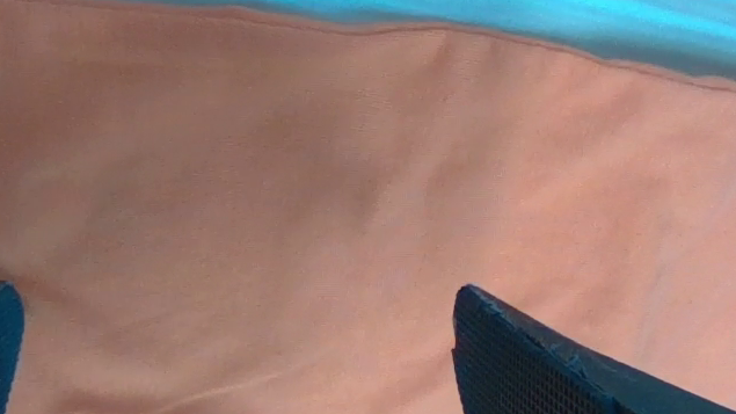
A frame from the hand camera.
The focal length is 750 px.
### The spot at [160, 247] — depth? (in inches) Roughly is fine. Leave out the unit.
6

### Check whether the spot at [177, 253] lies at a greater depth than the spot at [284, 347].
no

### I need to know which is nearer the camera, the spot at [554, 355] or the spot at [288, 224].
spot at [554, 355]

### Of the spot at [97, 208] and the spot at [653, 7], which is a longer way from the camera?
spot at [653, 7]

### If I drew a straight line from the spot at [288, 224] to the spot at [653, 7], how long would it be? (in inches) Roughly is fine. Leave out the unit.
4

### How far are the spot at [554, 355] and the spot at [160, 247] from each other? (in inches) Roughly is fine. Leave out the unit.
3

